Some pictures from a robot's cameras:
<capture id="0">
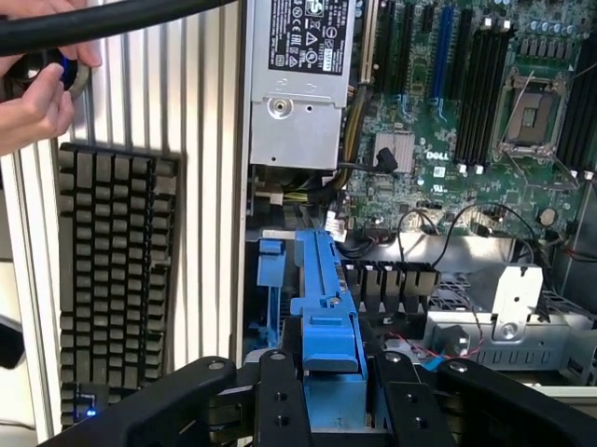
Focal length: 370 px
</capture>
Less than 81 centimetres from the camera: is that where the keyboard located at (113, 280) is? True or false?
true
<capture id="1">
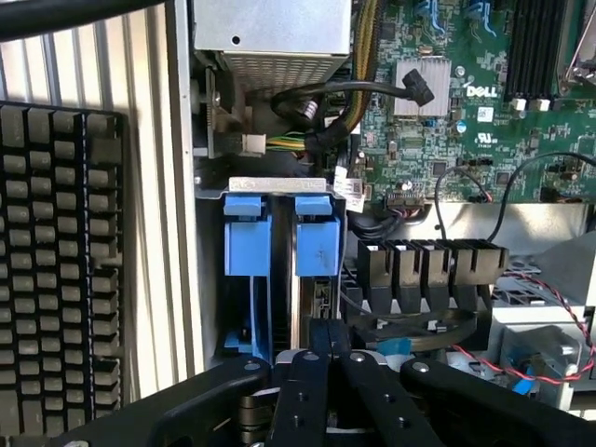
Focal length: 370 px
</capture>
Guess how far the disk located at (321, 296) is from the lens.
18.7 centimetres
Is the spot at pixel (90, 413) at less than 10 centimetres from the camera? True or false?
false
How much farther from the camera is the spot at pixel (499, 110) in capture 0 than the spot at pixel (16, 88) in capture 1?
12.0 centimetres
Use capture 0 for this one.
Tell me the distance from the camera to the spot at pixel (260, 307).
34.4 centimetres
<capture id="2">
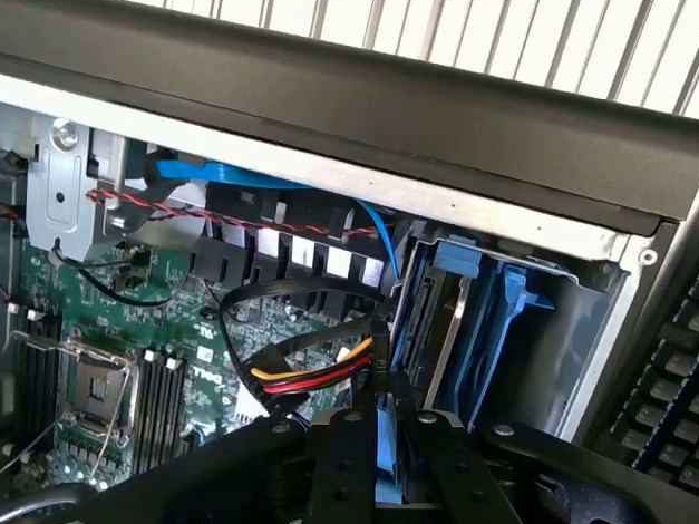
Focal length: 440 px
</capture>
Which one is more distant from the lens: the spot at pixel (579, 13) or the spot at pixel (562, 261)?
the spot at pixel (579, 13)
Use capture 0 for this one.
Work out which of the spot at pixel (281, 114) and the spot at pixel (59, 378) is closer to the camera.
the spot at pixel (281, 114)
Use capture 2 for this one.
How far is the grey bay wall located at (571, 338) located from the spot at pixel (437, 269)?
6.8 centimetres
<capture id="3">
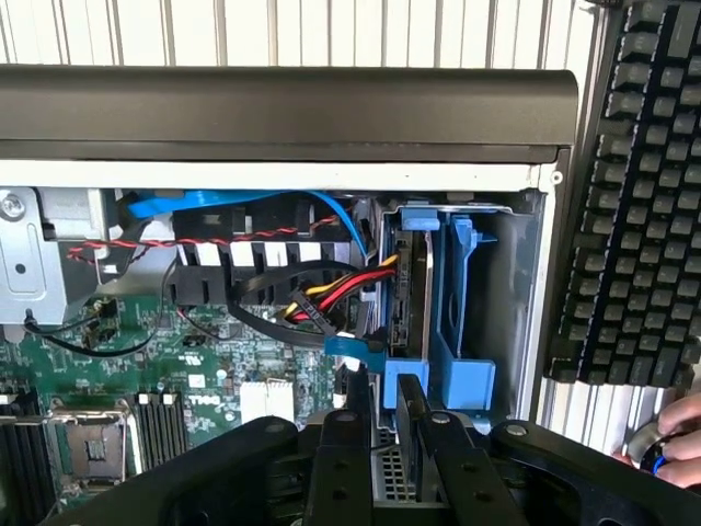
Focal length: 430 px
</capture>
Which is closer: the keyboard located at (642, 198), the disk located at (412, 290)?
the disk
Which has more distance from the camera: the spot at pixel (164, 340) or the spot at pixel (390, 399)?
the spot at pixel (164, 340)
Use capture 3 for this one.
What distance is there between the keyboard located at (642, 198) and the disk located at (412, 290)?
23.0 centimetres
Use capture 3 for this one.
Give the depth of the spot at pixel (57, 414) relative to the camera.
37.1 centimetres
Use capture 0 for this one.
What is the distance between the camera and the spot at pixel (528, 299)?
38.6 centimetres
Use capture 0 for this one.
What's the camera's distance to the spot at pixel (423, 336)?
38.4 centimetres
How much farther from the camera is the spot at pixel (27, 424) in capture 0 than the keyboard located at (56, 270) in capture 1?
33.3 centimetres
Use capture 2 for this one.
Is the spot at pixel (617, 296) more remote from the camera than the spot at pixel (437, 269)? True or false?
false
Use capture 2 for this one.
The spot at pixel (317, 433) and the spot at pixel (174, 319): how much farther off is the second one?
25.8 centimetres
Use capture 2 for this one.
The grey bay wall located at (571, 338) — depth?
18.3 centimetres
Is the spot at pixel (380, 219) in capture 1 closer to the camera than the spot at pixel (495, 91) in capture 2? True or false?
false
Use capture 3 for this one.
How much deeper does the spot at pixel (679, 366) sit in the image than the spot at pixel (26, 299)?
9.0 centimetres
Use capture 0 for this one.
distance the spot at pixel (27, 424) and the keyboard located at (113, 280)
43.0 centimetres
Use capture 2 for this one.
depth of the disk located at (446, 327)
17.4 centimetres
